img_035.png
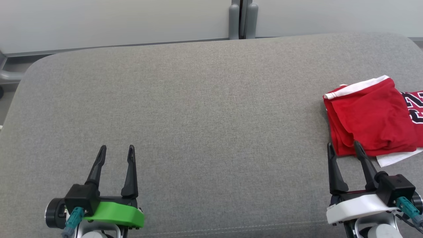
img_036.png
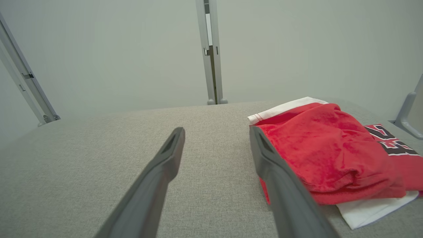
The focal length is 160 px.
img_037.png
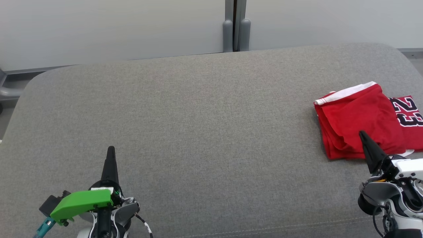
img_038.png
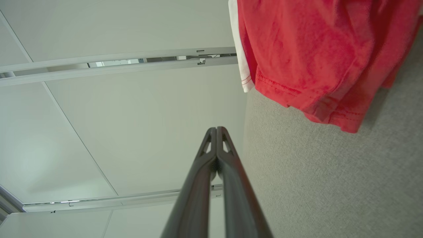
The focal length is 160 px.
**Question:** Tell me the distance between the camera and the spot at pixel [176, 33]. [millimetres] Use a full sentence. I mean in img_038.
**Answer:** The range from the camera to the spot at pixel [176, 33] is 698 millimeters.

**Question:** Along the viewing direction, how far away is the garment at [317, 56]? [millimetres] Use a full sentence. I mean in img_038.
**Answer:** The z-distance from the camera to the garment at [317, 56] is 120 millimeters.

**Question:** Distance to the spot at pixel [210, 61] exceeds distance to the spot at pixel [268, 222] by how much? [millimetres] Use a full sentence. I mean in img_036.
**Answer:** Depth-wise, the spot at pixel [210, 61] exceeds the spot at pixel [268, 222] by 610 millimeters.

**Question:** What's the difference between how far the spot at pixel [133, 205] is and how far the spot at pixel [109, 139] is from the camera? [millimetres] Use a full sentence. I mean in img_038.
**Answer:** The spot at pixel [133, 205] is more remote from the camera than the spot at pixel [109, 139] by 364 millimeters.

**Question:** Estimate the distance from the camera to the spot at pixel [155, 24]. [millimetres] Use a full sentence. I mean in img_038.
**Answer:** The z-distance from the camera to the spot at pixel [155, 24] is 669 millimeters.

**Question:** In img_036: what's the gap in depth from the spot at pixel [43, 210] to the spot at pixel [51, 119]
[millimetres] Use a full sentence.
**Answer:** Along the optical axis, the spot at pixel [51, 119] is offset behind the spot at pixel [43, 210] by 728 millimeters.

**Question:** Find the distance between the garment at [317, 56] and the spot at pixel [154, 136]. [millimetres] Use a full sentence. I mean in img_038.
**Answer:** A string stretched from the garment at [317, 56] to the spot at pixel [154, 136] would measure 969 millimeters.

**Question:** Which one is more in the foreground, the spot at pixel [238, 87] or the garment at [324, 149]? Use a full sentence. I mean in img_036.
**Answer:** Between the spot at pixel [238, 87] and the garment at [324, 149], the one more in the foreground is the garment at [324, 149].

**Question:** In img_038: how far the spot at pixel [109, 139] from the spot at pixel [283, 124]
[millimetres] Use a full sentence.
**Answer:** The 3D distance between the spot at pixel [109, 139] and the spot at pixel [283, 124] comes to 1002 millimeters.

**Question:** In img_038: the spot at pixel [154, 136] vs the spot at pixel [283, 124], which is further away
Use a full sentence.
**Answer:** Comparing the spot at pixel [283, 124] and the spot at pixel [154, 136], the more distant object is the spot at pixel [154, 136].

